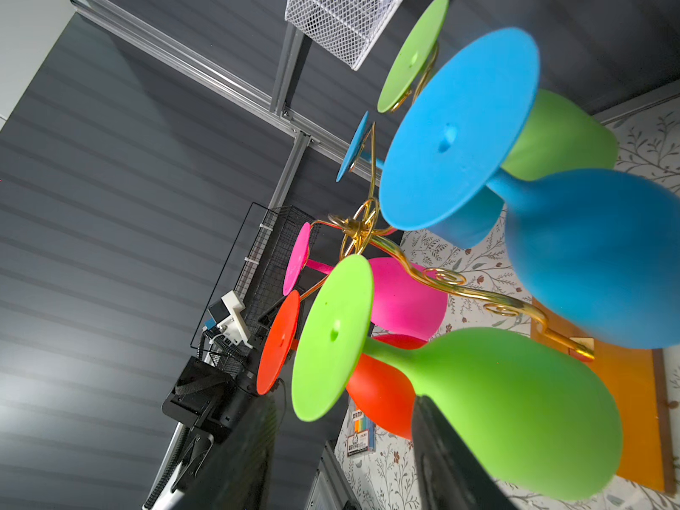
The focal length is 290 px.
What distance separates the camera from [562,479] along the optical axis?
0.146 meters

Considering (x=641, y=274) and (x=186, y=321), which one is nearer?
(x=641, y=274)

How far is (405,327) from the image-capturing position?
0.309m

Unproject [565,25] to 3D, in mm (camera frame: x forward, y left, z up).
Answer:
(356, -290, 275)

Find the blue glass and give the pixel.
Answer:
[613, 260]

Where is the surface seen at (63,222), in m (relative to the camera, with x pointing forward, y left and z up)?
(0.631, 0.601, 0.066)

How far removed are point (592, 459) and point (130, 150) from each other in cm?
87.9

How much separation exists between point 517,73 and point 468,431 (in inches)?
5.80

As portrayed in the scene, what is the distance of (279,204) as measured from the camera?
771 millimetres

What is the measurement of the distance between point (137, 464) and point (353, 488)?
19.41 inches

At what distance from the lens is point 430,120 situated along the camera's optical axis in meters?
0.137

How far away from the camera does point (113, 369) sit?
65.6cm

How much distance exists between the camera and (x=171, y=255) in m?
0.699

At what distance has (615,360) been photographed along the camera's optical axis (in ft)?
0.960

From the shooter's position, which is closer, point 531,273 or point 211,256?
point 531,273

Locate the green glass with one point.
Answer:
(513, 410)

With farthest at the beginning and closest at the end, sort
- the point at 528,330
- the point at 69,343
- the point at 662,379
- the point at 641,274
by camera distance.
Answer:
the point at 69,343
the point at 528,330
the point at 662,379
the point at 641,274

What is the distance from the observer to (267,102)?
29.76 inches

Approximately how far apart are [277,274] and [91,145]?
49.6cm
